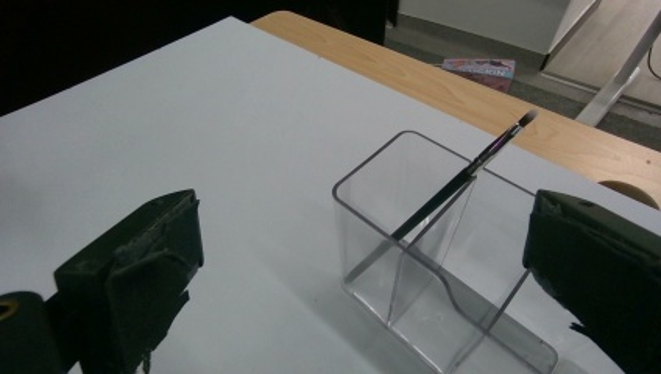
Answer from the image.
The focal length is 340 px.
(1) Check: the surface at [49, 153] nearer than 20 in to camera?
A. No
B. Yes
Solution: B. Yes
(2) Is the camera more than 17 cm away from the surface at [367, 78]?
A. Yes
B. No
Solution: A. Yes
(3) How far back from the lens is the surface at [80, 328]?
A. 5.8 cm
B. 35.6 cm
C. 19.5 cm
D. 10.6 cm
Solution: A. 5.8 cm
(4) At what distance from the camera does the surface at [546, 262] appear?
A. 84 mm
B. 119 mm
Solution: A. 84 mm
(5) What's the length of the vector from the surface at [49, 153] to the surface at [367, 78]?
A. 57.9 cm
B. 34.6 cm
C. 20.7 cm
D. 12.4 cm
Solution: B. 34.6 cm
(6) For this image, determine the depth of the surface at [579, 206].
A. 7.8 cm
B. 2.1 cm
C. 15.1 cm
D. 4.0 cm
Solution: A. 7.8 cm
